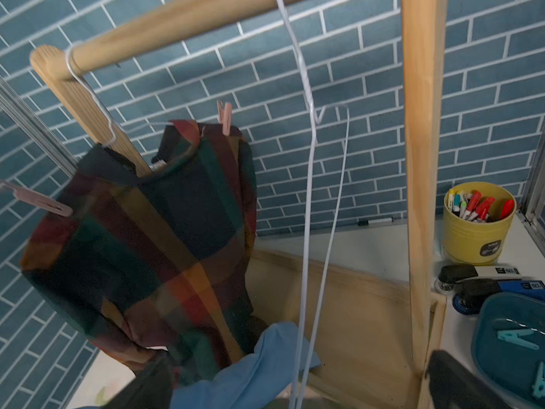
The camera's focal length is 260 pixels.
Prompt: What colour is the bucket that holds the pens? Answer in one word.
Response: Yellow

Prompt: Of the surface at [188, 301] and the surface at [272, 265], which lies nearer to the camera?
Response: The surface at [188, 301].

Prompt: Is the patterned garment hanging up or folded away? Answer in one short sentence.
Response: It is hanging up on the wooden rack.

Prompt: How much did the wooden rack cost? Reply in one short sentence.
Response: The photo can't tell us what the rack cost.

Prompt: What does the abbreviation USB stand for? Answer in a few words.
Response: Universal Serial Bus

